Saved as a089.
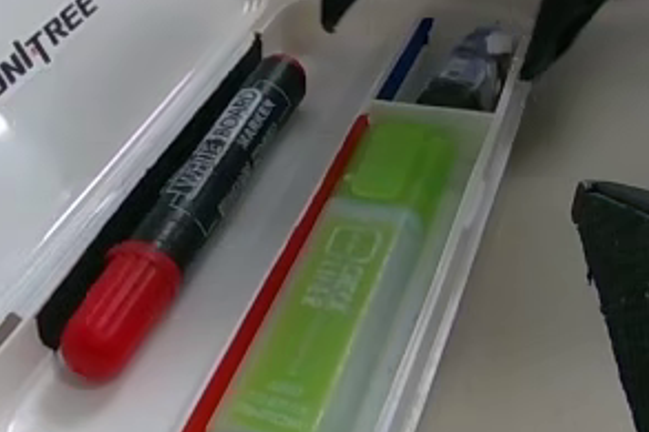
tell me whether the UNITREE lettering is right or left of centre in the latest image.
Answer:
left
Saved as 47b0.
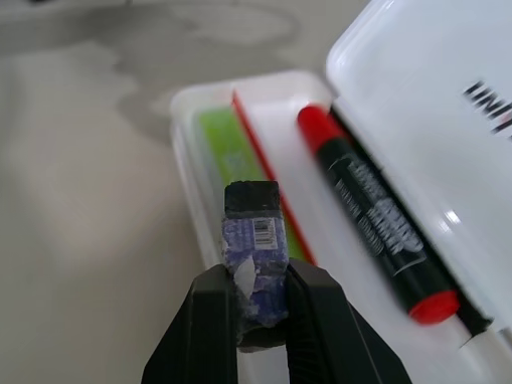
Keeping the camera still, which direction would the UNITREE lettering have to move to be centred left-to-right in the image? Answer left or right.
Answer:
left
